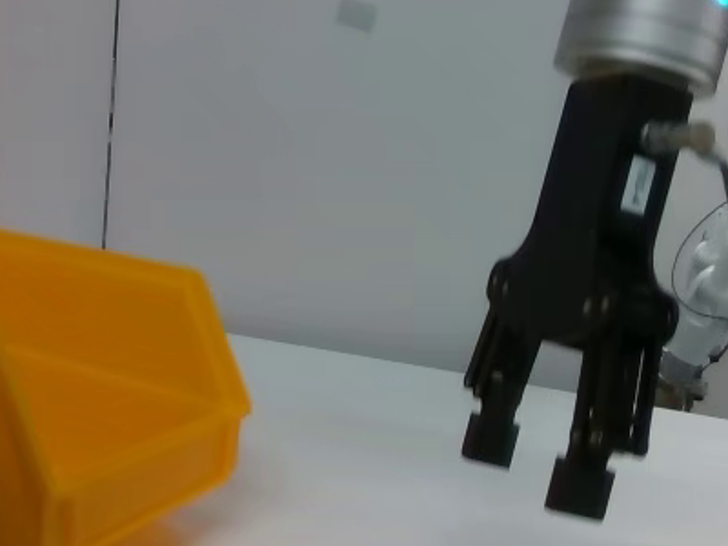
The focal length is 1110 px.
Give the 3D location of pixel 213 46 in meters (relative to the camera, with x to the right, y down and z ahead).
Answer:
(-0.116, -0.175, 0.846)

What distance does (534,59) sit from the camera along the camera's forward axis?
0.825 metres

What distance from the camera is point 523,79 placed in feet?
2.719

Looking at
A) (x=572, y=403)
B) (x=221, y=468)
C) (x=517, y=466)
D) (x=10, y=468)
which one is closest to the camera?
(x=10, y=468)

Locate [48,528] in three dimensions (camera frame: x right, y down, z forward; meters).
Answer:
(-0.115, 0.093, 0.401)

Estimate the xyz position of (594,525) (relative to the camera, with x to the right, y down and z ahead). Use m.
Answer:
(0.116, 0.128, 0.582)

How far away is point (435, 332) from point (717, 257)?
1195 mm

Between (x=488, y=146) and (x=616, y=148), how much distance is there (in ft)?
1.332

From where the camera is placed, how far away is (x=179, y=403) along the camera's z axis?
521 millimetres

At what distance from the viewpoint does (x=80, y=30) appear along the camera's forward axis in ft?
2.637

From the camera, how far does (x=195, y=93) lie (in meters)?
0.855

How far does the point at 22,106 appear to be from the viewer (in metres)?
0.744

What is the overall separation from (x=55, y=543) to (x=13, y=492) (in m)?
0.024

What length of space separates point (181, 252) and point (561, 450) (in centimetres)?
35.1

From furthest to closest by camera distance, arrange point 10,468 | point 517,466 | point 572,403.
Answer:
point 572,403 → point 517,466 → point 10,468

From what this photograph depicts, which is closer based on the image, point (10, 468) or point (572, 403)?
point (10, 468)

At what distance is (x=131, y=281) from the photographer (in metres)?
0.534

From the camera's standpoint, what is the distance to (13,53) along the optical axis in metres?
0.723

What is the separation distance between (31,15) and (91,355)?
11.81 inches

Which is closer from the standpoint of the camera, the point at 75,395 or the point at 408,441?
the point at 75,395

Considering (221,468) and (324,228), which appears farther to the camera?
(324,228)

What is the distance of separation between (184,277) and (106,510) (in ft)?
0.429

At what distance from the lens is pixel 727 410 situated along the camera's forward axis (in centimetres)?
236.0
